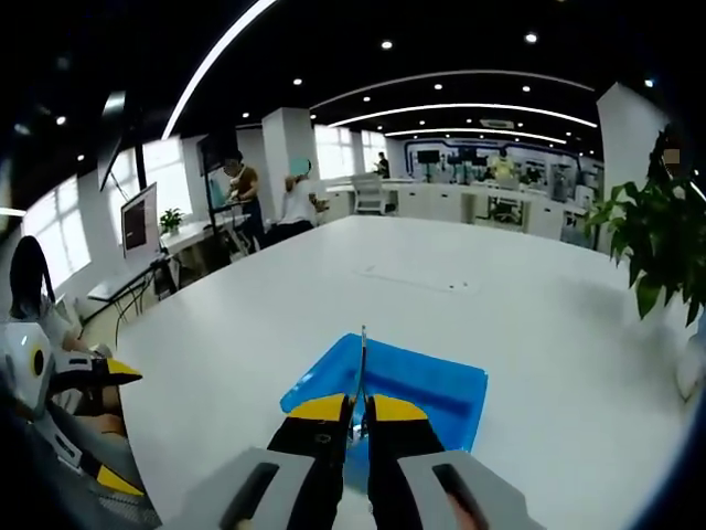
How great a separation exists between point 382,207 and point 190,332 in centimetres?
263.0

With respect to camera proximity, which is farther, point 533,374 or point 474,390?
point 533,374

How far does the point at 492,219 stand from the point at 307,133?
360.4 centimetres

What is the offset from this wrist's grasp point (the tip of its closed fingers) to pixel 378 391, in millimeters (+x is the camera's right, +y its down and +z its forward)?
(22, 65, 119)

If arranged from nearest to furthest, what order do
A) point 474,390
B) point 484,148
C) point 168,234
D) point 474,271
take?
point 474,390 → point 474,271 → point 168,234 → point 484,148

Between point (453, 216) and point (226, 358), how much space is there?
7.975 ft

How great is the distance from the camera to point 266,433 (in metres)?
0.202

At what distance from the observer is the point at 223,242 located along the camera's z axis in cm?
191.9

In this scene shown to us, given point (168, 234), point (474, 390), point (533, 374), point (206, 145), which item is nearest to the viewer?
point (474, 390)

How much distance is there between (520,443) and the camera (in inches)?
5.86

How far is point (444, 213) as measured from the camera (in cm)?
230.1

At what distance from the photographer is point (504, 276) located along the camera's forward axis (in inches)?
17.99

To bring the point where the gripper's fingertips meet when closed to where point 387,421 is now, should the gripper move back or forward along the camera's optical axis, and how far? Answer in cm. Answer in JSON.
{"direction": "back", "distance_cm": 5.0}

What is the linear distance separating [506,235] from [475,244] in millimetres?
197

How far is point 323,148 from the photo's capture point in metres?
4.667

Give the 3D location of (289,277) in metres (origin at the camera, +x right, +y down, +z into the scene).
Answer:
(-0.164, -0.007, 0.558)

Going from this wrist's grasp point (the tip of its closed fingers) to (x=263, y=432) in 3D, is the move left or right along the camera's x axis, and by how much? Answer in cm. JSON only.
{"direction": "left", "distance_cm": 10.7}

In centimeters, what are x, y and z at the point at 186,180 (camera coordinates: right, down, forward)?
(-304.8, -179.9, 309.5)

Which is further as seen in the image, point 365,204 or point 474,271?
point 365,204

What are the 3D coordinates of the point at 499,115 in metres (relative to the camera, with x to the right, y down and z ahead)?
(2.803, -3.239, 3.060)

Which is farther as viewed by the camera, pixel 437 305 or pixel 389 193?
pixel 389 193

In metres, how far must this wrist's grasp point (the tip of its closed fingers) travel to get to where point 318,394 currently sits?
0.125

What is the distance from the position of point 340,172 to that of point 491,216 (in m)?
3.530

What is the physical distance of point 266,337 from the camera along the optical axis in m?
0.358

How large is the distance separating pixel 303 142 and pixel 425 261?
3.702 m

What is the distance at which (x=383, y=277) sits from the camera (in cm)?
50.9

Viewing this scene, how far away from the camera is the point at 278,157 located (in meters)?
3.236
